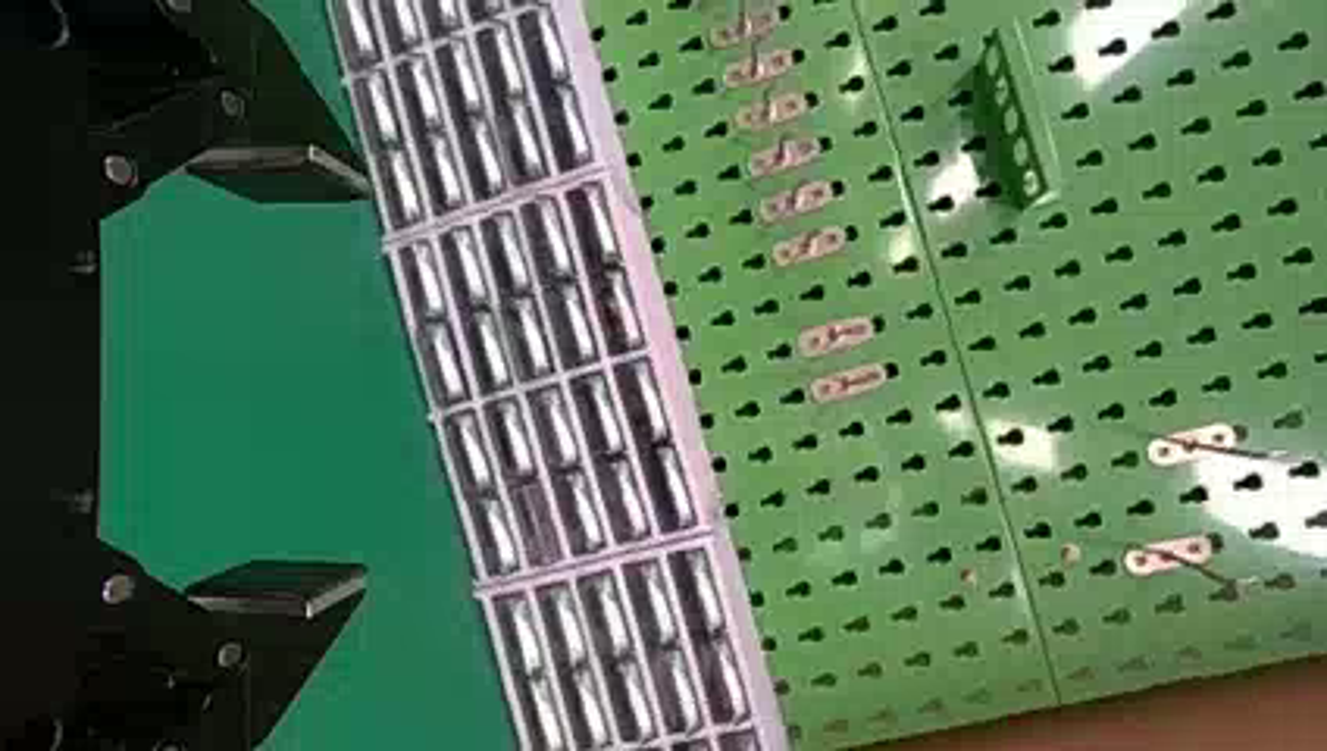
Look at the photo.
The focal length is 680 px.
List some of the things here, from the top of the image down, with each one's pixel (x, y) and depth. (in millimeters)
- green perforated bracket: [1015, 139]; 641 mm
- green pegboard: [1006, 352]; 685 mm

